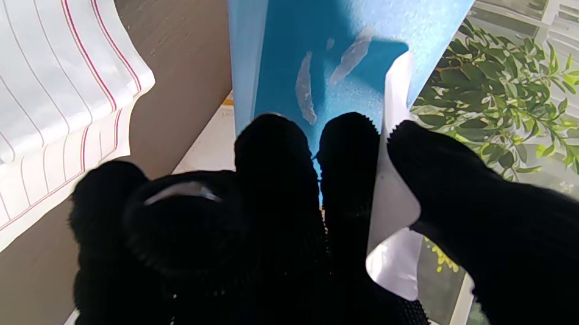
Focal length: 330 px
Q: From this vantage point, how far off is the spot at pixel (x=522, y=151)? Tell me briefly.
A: Close to 19.5 inches.
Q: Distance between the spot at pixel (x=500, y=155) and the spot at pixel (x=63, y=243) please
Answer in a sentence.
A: I get 22.3 inches.
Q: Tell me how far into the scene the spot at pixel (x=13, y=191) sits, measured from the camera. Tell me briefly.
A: 8.9 inches from the camera.
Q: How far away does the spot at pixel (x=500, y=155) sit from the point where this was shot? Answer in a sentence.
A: That's 19.3 inches.
